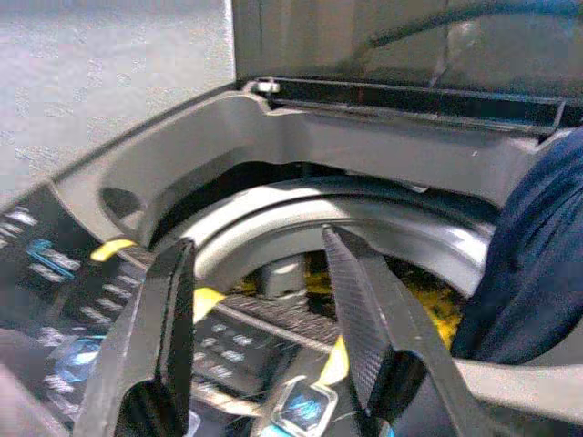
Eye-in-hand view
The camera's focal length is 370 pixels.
The point at (87, 298) and the drum at (363, 228) sit about 37.1 cm from each other.
As far as I can tell, the point at (38, 228) is 23.6 cm from the camera.
The drum at (363, 228) has a depth from the camera of 50.2 cm.
Seen from the camera, of the point at (215, 108) and the point at (385, 385) the further one is the point at (215, 108).
Along the camera's viewing axis, the point at (77, 106) is 51.9 cm out.
The point at (145, 418) sits 6.7 cm from the camera.
The point at (116, 155) appears at a camera distance of 35.1 cm.
